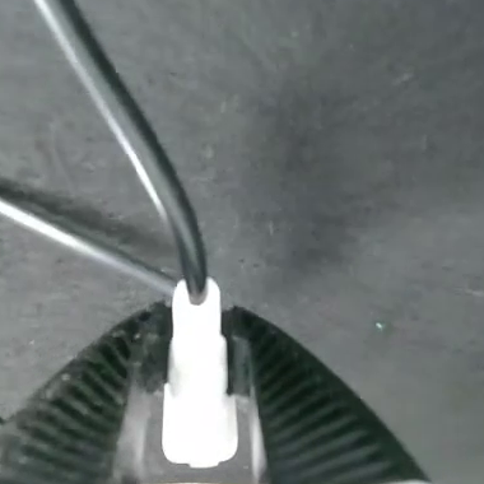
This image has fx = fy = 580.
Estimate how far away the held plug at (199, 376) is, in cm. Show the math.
Actual span ≈ 3.7 cm
Endpoints: (199, 305), (199, 468)
Span in the image = 468 - 305 = 163 px
Distance = focal length * actual span / span in the image = 580 * 3.7 / 163 = 13.2 cm
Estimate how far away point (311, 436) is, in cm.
9.3
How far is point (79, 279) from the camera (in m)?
0.151
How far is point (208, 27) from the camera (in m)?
0.100
